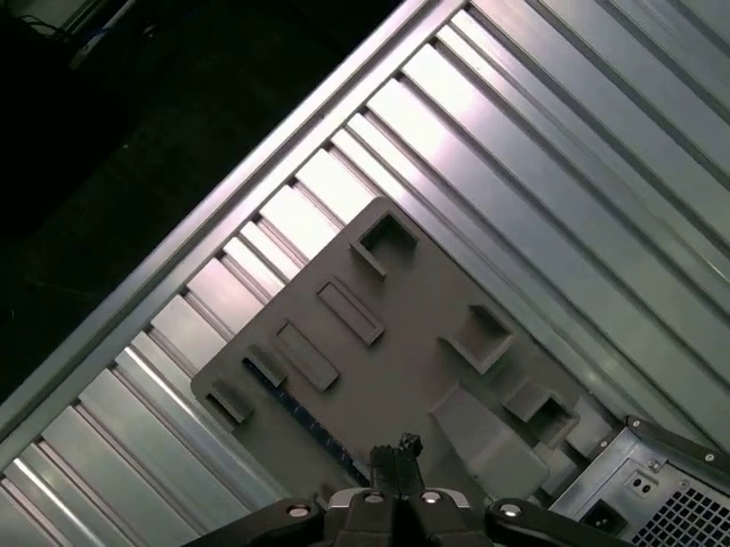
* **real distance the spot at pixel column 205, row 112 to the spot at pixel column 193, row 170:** 153 millimeters
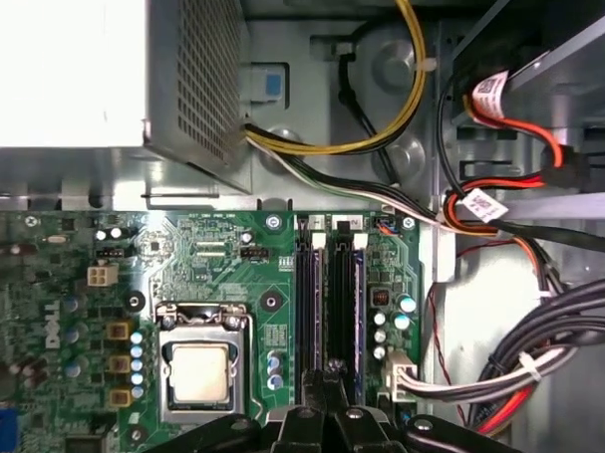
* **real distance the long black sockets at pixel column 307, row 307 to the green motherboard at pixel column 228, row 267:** 48 millimeters
